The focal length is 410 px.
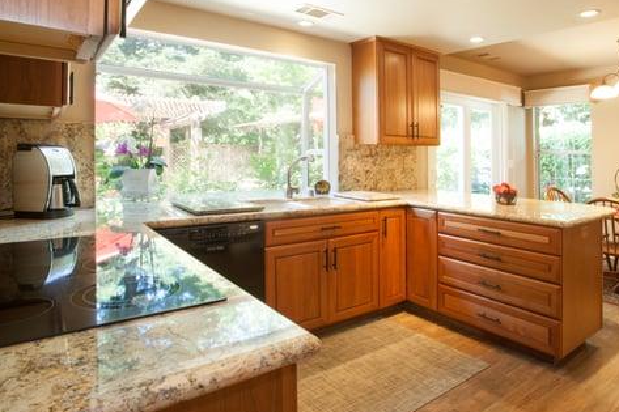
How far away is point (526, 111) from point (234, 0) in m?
4.37

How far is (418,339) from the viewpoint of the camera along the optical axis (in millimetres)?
2711

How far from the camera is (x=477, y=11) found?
107 inches

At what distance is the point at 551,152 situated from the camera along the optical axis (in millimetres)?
5249

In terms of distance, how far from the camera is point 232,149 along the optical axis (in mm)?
3129

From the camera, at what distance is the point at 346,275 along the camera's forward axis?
2.83m

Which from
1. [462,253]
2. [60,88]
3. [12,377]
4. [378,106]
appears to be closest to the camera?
[12,377]

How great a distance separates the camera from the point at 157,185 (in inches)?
106

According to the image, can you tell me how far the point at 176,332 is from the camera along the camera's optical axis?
2.47 feet

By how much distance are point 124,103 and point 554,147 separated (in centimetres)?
514

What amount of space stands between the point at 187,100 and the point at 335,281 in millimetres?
1662

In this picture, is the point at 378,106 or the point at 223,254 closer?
the point at 223,254

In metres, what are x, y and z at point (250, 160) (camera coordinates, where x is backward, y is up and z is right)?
(-3.22, 0.37, -0.46)

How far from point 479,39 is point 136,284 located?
3.37m

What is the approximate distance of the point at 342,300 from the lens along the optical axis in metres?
2.83

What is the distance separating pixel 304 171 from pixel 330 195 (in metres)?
0.34

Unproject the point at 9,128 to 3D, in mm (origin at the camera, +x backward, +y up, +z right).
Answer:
(-2251, 419, -1609)

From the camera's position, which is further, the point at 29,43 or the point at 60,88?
the point at 60,88

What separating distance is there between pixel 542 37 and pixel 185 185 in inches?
136

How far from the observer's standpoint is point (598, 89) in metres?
3.50

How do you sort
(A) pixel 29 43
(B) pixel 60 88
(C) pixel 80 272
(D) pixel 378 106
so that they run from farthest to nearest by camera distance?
(D) pixel 378 106 → (B) pixel 60 88 → (C) pixel 80 272 → (A) pixel 29 43

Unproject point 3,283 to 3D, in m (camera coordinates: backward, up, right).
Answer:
(-1.10, -0.20, -0.79)

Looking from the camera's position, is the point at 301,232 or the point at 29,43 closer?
the point at 29,43
